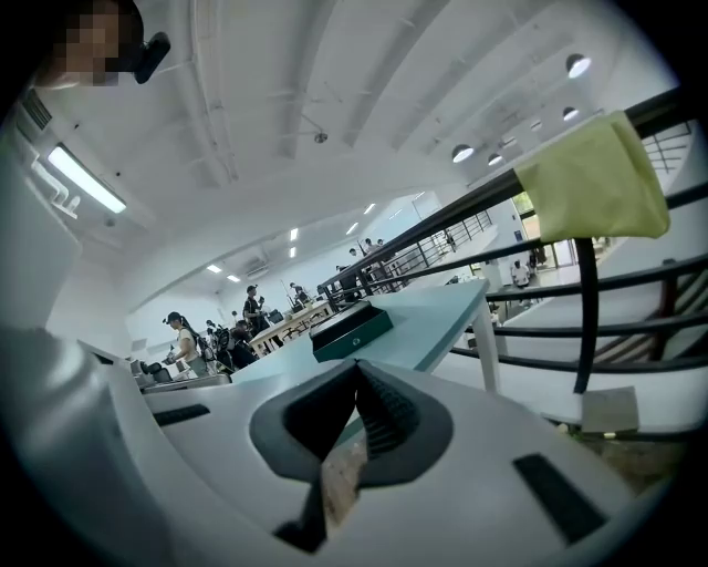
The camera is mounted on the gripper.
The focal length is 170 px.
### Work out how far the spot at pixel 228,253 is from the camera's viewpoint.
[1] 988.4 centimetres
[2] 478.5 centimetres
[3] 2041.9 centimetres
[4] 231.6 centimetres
[4] 231.6 centimetres

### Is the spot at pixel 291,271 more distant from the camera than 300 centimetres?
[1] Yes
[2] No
[1] Yes

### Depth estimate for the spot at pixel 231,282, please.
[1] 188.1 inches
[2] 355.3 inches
[1] 188.1 inches

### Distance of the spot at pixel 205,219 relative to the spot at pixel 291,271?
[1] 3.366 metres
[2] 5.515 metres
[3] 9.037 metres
[1] 3.366 metres

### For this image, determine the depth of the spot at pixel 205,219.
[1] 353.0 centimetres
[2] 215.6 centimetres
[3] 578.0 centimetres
[2] 215.6 centimetres

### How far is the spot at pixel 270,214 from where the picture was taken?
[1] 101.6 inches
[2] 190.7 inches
[1] 101.6 inches

